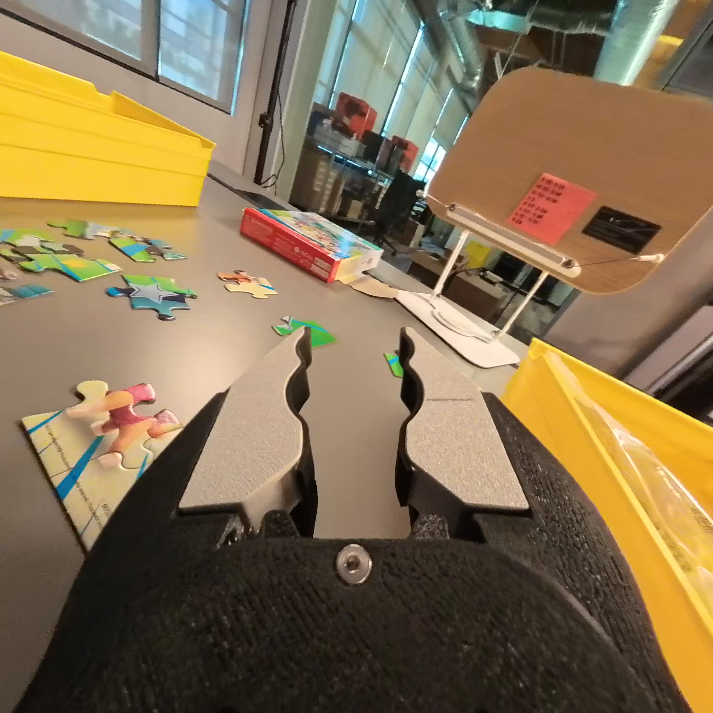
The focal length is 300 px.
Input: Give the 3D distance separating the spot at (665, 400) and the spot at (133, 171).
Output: The distance is about 3231mm.
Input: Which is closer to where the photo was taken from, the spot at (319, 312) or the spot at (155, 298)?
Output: The spot at (155, 298), it seems.
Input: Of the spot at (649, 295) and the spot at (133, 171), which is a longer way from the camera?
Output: The spot at (649, 295) lies farther out.
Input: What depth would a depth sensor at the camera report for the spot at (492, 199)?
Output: Looks like 462mm.
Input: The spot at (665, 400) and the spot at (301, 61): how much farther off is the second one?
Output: Close to 611mm.
